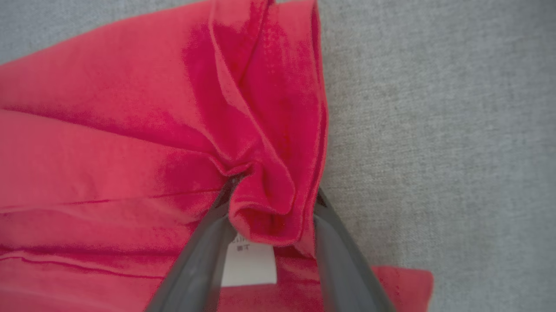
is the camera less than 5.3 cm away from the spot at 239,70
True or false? False.
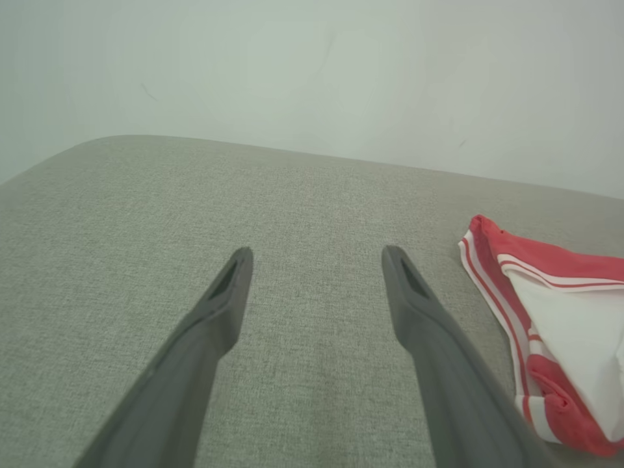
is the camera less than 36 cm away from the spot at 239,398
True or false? True.
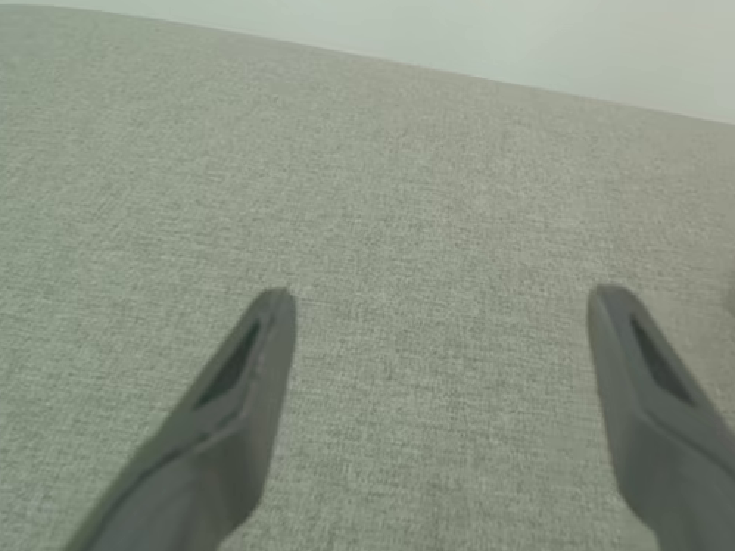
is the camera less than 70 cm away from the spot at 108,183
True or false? True.
